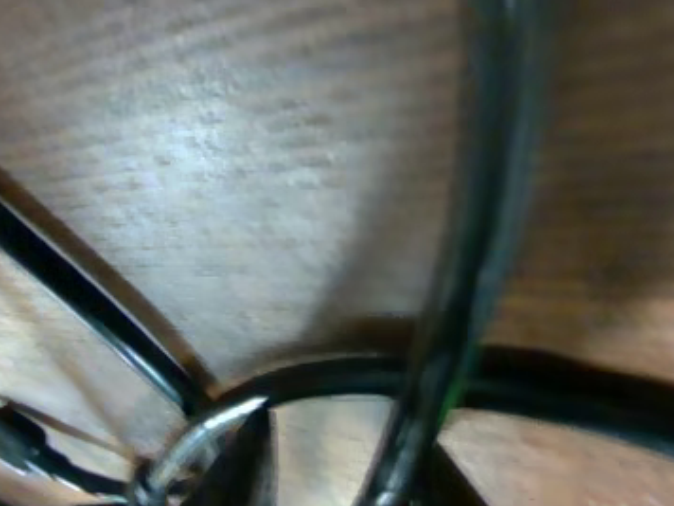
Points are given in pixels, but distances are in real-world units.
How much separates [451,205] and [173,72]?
0.106ft

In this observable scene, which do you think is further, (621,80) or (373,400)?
(373,400)

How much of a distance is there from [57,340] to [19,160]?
60 mm

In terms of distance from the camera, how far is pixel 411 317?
0.078 m

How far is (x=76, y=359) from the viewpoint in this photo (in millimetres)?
142

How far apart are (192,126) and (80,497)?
24.6 cm

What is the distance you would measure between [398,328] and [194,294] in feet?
0.113

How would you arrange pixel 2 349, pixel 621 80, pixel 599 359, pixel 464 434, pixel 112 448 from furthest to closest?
pixel 112 448 → pixel 2 349 → pixel 464 434 → pixel 599 359 → pixel 621 80

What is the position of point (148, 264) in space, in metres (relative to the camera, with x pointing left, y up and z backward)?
(0.029, -0.002, -0.096)

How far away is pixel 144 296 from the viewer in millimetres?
104

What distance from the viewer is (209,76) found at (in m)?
0.062

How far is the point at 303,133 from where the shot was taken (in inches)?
2.47

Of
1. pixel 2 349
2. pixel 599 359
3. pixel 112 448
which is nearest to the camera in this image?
pixel 599 359

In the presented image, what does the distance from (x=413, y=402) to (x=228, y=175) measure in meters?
0.036

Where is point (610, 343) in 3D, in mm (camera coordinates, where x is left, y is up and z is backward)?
(-30, -10, -67)

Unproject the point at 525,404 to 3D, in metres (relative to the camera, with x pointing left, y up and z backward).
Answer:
(-0.023, -0.019, -0.077)

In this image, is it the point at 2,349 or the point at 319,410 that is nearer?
the point at 319,410

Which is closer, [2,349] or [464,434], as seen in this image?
[464,434]

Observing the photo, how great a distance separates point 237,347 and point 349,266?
0.121 feet

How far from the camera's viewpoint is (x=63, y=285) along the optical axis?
0.104m

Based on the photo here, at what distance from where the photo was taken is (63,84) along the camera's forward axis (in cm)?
7.3

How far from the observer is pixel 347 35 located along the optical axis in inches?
2.07

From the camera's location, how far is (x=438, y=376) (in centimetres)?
7.4
